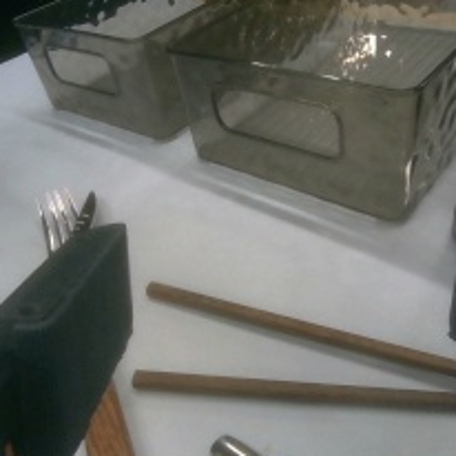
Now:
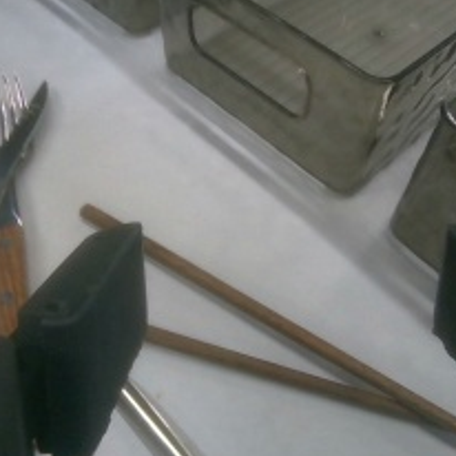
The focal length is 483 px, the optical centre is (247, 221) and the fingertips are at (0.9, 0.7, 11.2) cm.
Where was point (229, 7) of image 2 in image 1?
[249, 79]
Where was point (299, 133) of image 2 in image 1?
[339, 175]
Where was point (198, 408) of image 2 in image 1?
[313, 453]
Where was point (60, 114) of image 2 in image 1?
[110, 216]
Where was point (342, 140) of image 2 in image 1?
[382, 167]
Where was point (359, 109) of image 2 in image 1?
[392, 127]
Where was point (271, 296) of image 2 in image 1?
[356, 326]
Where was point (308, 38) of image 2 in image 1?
[328, 79]
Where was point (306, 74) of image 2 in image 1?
[333, 112]
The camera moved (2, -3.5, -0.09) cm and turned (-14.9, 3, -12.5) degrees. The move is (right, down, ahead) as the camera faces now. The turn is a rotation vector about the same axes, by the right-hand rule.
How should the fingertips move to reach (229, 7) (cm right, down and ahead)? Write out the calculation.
Match in image 1: (249, 79)
Lens distortion: small
With the camera's turn undone = (249, 79) rotated by (14.9, -3, 12.5) degrees = (272, -70)
Disparity in y = -70 − 7 = -77 px
Pixels from centre = -70 − 221 = -291 px
Depth = (focal length × move down − pixels from centre × move ahead) / disparity = (483 × (-3.5) − (-291) × (-0.09)) / (-77) = (-1690.5 − 26.19) / (-77) = -1716.69 / (-77) = 22.3 cm
Right of the camera = (x − centre x) × depth / focal length = (229 − 247) × 22.3 / 483 = -0.8 cm
Down from the camera = (y − centre y) × depth / focal length = (7 − 221) × 22.3 / 483 = -9.9 cm
Offset = (right, down, depth) − fingertips = (-0.8, -9.9, 22.3) − (0.9, 0.7, 11.2) = (-1.7, -10.6, 11.1) cm
Between the fingers? no
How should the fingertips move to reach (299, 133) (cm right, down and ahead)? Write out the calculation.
Match in image 1: (339, 175)
Lens distortion: small
With the camera's turn undone = (339, 175) rotated by (14.9, -3, 12.5) degrees = (340, 64)
Disparity in y = 64 − 133 = -69 px
Pixels from centre = 64 − 221 = -157 px
Depth = (focal length × move down − pixels from centre × move ahead) / disparity = (483 × (-3.5) − (-157) × (-0.09)) / (-69) = (-1690.5 − 14.13) / (-69) = -1704.63 / (-69) = 24.7 cm
Right of the camera = (x − centre x) × depth / focal length = (299 − 247) × 24.7 / 483 = 2.7 cm
Down from the camera = (y − centre y) × depth / focal length = (133 − 221) × 24.7 / 483 = -4.5 cm
Offset = (right, down, depth) − fingertips = (2.7, -4.5, 24.7) − (0.9, 0.7, 11.2) = (1.8, -5.2, 13.5) cm
Between the fingers? no
